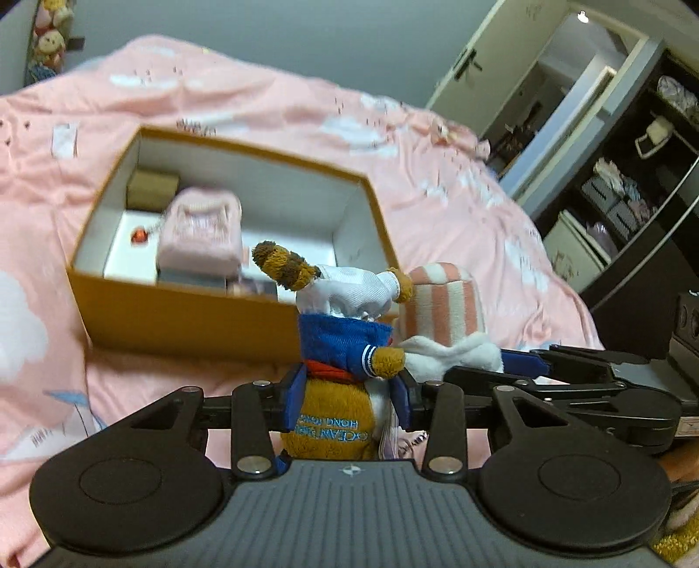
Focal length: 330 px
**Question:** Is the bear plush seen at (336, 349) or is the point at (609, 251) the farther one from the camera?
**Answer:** the point at (609, 251)

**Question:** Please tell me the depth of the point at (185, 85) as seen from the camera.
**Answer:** 48.2 centimeters

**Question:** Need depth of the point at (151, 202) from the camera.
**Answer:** 31.5 centimeters

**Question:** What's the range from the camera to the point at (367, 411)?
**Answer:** 13.0 centimeters

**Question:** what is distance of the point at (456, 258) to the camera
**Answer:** 46.1 centimeters

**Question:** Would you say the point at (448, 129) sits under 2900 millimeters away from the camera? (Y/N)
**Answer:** Y

